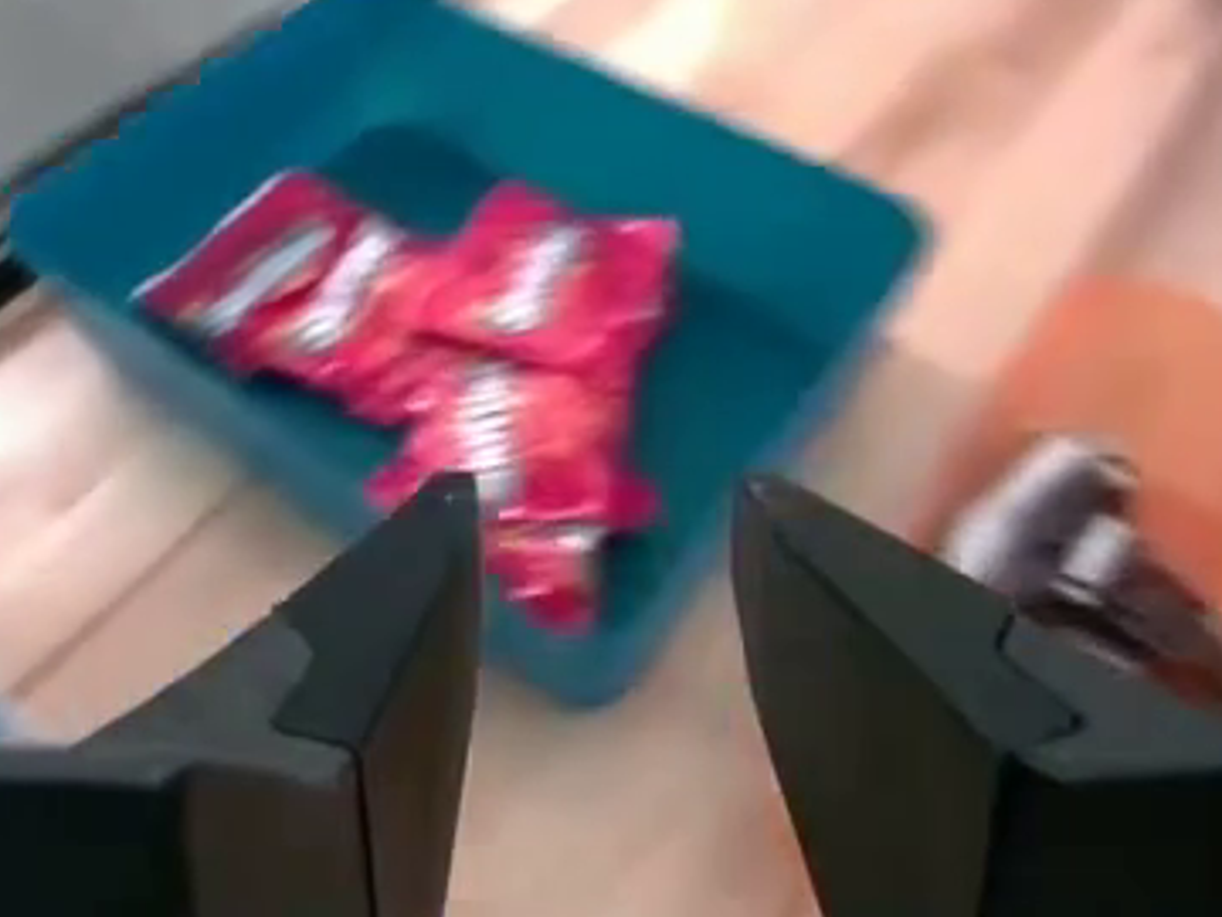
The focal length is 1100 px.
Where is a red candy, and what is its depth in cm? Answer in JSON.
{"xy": [554, 280], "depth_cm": 39.2}
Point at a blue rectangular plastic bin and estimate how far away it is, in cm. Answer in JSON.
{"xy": [381, 93], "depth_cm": 47.6}
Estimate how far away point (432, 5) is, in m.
0.432
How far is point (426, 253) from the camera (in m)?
0.411
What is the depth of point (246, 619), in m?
0.340
